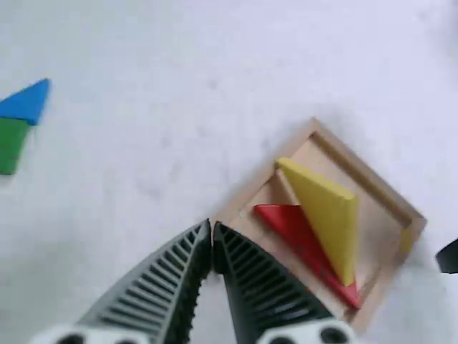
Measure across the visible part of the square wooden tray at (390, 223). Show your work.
Real size ≈ 11.7 cm
Edges: (262, 168), (394, 271)
Size in pixels = √((394 − 262)² + (271 − 168)²) = 167 px
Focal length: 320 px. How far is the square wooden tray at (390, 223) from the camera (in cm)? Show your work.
Depth = focal length × real size ÷ size in pixels = 320 × 11.7 ÷ 167 = 22.4 cm
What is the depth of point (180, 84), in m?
0.253
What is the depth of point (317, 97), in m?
0.268
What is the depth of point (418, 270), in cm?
22.9
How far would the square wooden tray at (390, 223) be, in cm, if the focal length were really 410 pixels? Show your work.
Depth = focal length × real size ÷ size in pixels = 410 × 11.7 ÷ 167 = 28.7 cm
